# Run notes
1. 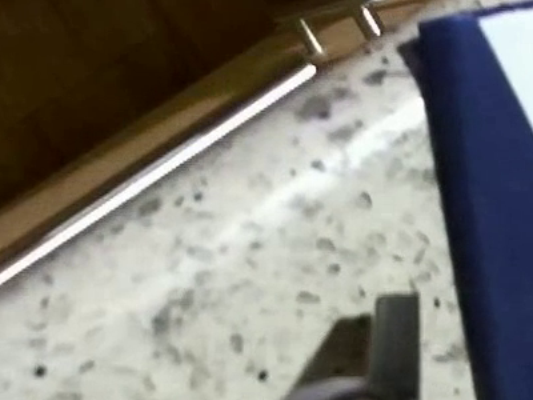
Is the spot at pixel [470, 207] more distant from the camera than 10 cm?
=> yes
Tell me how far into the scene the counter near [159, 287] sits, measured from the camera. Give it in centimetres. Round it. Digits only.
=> 18
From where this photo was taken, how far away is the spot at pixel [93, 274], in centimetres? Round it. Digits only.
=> 18
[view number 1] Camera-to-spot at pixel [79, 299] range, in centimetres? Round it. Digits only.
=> 18
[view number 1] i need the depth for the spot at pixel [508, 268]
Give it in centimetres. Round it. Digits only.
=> 19
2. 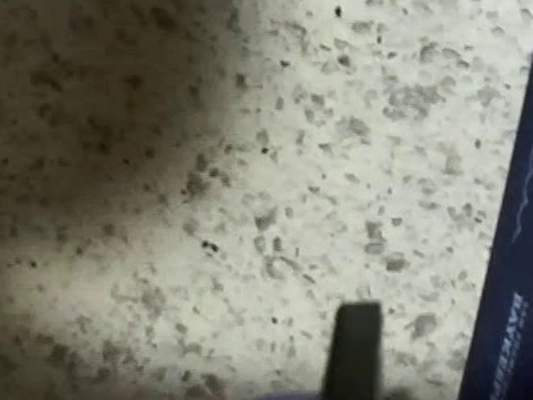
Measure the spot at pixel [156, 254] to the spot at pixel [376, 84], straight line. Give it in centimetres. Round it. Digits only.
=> 9
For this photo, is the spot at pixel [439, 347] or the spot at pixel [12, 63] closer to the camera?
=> spot at pixel [439, 347]
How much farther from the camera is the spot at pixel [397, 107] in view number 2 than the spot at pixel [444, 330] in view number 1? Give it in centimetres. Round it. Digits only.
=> 8
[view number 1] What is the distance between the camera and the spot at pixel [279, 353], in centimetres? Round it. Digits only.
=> 19
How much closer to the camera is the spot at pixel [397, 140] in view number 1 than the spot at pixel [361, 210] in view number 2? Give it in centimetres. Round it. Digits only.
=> 10
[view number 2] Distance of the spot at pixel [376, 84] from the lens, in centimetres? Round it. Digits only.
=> 28
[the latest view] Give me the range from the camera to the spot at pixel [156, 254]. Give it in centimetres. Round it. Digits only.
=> 31
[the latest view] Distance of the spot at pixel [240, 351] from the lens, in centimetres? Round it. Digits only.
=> 30
